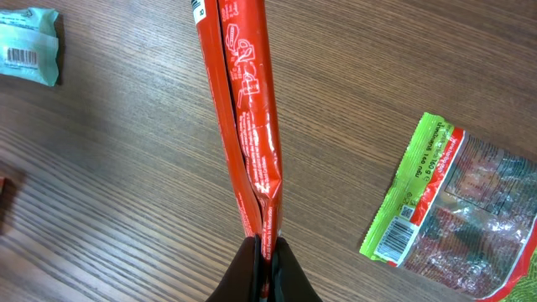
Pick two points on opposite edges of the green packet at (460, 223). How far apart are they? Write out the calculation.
Actual size: about 12.2 cm
Opposite edges: (434, 280), (496, 147)
Apparent size = sqrt((496 - 434)^2 + (280 - 147)^2) = 147 px
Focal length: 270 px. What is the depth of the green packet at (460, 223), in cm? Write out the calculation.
Distance from the camera = focal length * actual size / apparent size = 270 * 12.2 / 147 = 22.4 cm
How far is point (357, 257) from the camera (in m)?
0.250
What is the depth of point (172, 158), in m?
0.275
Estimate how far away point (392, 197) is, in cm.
24.6
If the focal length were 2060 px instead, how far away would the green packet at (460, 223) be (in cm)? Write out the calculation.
Distance from the camera = focal length * actual size / apparent size = 2060 * 12.2 / 147 = 171.0 cm
